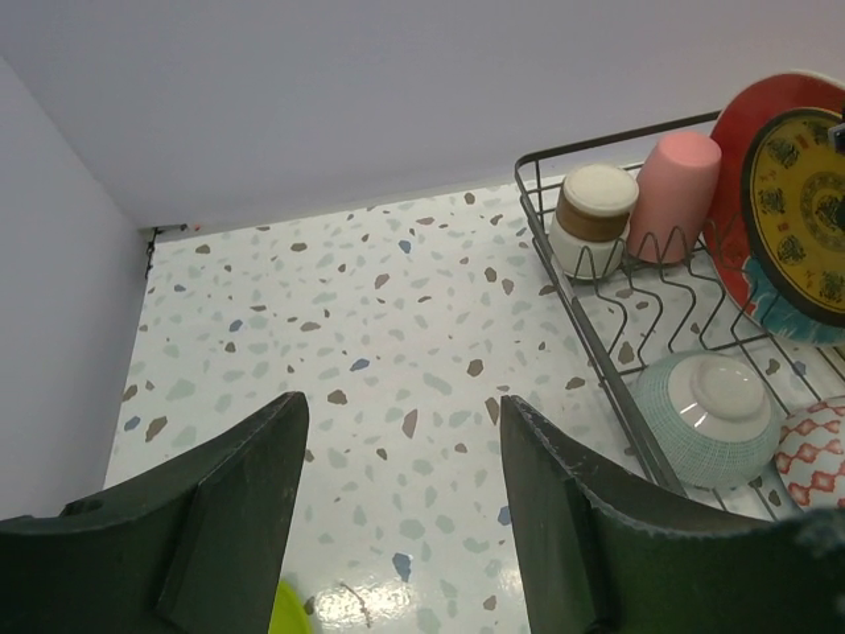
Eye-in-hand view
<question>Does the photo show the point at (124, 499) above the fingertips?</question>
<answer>No.</answer>
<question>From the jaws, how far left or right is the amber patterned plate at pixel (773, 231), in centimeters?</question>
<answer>Right by 26.9 centimeters.</answer>
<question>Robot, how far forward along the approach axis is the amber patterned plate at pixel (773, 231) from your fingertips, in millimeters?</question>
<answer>About 225 millimeters.</answer>
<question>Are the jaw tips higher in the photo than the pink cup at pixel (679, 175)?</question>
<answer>No.</answer>
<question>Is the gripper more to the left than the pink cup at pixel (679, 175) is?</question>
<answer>Yes.</answer>
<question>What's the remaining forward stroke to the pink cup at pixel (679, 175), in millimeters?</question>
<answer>About 298 millimeters.</answer>
